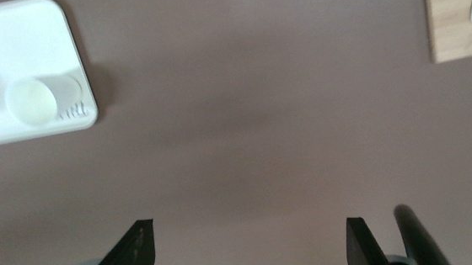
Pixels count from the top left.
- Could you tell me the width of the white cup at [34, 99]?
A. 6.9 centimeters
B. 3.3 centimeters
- A.
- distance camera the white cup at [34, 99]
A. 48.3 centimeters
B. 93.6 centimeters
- A.
